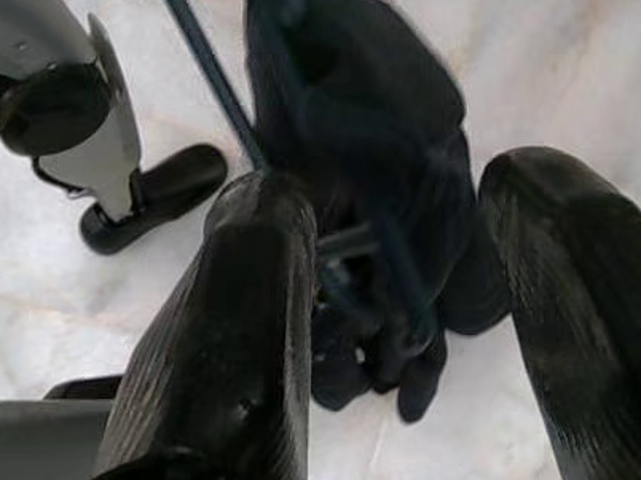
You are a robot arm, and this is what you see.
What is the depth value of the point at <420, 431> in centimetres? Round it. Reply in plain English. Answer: 73 cm or so.
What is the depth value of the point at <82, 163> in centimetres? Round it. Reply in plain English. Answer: 50 cm or so.
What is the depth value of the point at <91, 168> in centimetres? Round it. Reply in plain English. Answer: 52 cm or so.
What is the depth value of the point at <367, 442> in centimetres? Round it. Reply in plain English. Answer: 74 cm or so.
